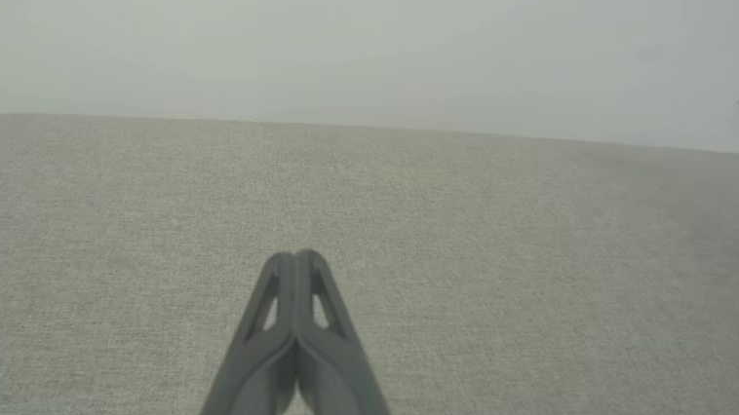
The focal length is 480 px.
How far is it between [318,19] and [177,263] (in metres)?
0.44

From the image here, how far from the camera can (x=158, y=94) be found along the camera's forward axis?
2.032 ft

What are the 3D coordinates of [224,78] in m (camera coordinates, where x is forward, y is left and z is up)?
(0.622, 0.193, 0.172)

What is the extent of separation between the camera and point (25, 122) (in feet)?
1.34

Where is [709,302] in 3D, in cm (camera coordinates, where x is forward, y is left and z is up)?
(31.1, -21.1, -6.0)

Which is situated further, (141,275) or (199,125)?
(199,125)

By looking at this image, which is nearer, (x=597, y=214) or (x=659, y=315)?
(x=659, y=315)

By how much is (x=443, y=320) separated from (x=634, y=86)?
2.077 ft

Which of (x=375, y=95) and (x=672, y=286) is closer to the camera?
(x=672, y=286)

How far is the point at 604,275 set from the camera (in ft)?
1.04

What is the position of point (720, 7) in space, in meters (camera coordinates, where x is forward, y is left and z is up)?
(0.692, -0.476, 0.272)

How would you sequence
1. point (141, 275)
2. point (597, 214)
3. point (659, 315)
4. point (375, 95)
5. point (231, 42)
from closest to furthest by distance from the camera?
point (141, 275) → point (659, 315) → point (597, 214) → point (231, 42) → point (375, 95)

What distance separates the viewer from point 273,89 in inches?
25.26

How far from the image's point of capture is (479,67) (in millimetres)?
679

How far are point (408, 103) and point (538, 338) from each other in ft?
1.57

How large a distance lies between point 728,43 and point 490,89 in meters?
0.35

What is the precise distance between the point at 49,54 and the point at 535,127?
0.68 m

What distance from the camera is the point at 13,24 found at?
1.778 feet

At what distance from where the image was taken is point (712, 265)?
34.7cm

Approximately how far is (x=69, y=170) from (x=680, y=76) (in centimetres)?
80.5

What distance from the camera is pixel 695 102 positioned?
30.32 inches

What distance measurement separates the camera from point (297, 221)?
1.029 ft

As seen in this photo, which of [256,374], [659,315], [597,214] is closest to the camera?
[256,374]
